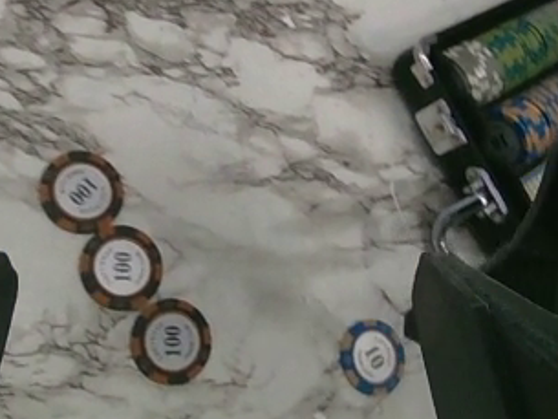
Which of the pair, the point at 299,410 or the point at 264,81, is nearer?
the point at 299,410

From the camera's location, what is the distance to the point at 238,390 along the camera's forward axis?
1.143 ft

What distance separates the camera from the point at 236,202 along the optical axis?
37.4 centimetres

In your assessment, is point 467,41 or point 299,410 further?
point 467,41

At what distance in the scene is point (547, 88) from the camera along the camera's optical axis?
1.472ft

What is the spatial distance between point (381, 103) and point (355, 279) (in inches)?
4.42

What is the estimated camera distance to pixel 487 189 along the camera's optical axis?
0.41 m

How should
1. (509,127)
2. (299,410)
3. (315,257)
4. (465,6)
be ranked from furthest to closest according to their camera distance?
(465,6) > (509,127) > (315,257) > (299,410)

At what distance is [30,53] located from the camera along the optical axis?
1.112 feet

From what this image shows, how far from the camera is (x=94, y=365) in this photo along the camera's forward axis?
0.32 meters

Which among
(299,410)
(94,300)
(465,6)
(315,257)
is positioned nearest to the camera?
(94,300)

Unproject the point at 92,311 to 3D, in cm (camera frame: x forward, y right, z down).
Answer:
(32.4, -8.5, 4.6)

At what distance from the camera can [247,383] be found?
0.35 m

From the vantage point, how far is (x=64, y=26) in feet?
1.15

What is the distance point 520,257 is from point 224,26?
219 millimetres

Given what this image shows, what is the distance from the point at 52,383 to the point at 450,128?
253 millimetres

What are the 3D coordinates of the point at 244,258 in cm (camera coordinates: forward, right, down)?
(36.8, -1.8, 2.5)

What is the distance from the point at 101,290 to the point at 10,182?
2.54 inches

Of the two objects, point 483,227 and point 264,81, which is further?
point 483,227

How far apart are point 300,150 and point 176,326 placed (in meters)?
0.12

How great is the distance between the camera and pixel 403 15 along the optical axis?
466 mm

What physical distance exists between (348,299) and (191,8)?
18.1 cm

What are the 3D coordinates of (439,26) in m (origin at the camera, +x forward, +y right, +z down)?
(0.480, 0.107, -0.122)
